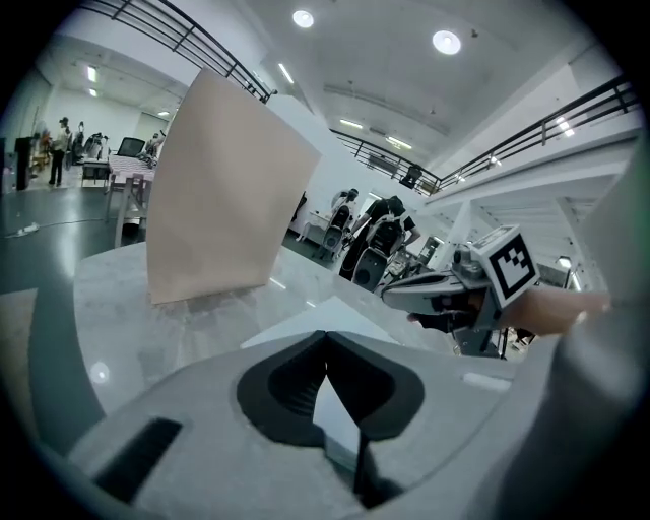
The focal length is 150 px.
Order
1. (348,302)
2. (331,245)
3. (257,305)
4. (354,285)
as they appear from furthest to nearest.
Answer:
(331,245) → (354,285) → (348,302) → (257,305)

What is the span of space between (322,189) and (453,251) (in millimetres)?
2942

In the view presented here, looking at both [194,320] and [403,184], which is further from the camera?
[403,184]

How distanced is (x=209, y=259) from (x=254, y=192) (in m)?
0.125

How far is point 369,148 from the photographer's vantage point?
14.473 ft

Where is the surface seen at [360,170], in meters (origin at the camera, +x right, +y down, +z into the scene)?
(0.825, -1.979, 3.236)

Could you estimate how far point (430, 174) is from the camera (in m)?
4.008

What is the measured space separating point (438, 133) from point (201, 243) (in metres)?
7.467

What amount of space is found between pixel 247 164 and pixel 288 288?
0.293 meters

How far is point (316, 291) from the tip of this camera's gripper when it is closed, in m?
0.326

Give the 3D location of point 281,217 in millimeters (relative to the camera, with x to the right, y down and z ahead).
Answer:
(-82, -72, 284)

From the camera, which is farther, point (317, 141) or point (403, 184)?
point (403, 184)

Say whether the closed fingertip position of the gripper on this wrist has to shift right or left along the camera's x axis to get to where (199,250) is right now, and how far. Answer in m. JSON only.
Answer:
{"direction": "left", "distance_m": 0.188}

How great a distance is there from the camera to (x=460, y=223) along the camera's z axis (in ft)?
6.787

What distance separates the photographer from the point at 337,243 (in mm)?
2807

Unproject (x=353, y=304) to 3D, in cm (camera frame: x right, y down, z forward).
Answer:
(9.3, 15.4, 46.6)

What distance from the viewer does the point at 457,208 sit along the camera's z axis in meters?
2.656

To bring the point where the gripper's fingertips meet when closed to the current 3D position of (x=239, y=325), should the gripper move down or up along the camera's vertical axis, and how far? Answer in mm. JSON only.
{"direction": "down", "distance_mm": 61}

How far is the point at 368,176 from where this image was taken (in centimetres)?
325.7

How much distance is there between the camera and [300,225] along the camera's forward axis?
11.793 feet

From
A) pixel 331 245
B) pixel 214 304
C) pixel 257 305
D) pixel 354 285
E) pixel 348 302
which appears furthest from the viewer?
pixel 331 245

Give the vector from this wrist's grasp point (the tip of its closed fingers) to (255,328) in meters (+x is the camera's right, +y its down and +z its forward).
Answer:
(-0.123, 0.069, 0.120)

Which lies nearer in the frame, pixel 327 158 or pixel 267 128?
pixel 267 128

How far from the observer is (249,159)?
0.179 m

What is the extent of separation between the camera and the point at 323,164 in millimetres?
3276

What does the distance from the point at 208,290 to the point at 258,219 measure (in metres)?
0.154

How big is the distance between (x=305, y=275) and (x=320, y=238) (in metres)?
3.131
